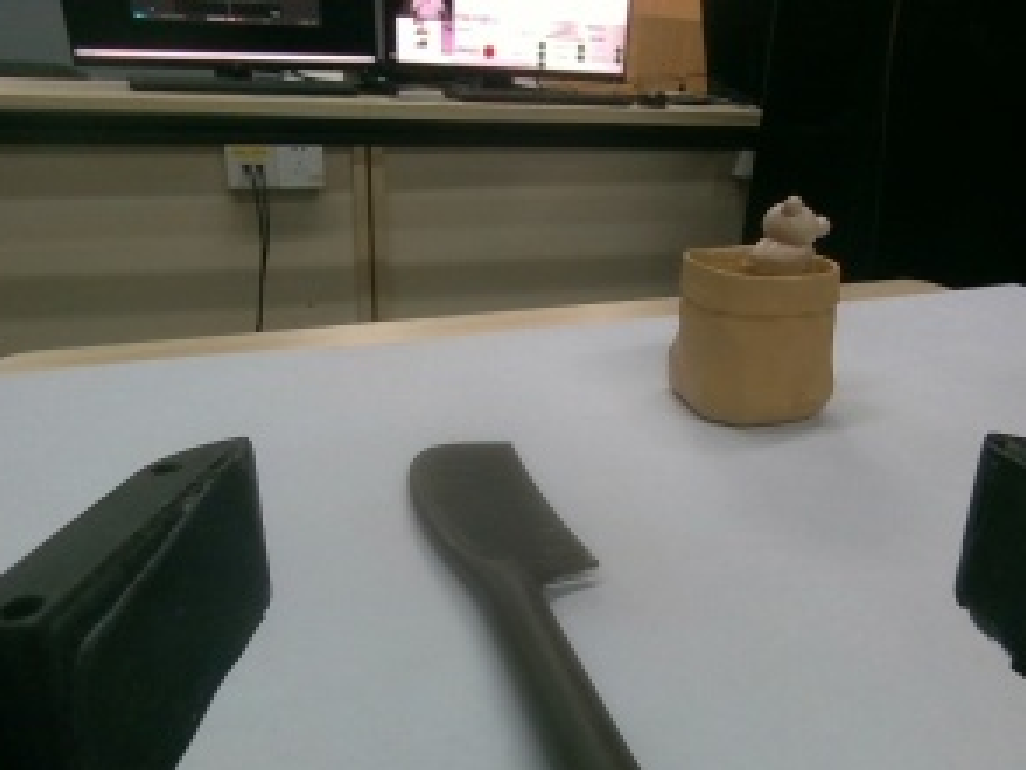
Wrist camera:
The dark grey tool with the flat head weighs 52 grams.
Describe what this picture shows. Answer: A dark grey tool with a flat, wide head lies on a white surface between two black gripper fingers, with a tan container holding a small pale figure behind it and two lit screens on a desk in the background.
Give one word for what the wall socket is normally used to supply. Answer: Electricity
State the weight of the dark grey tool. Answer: The dark grey tool weighs 52 grams.
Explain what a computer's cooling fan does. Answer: It moves air through the computer to carry heat away from its parts.
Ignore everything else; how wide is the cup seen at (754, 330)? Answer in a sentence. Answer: That'd be about 7.3 centimetres.
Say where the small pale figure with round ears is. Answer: In the tan container
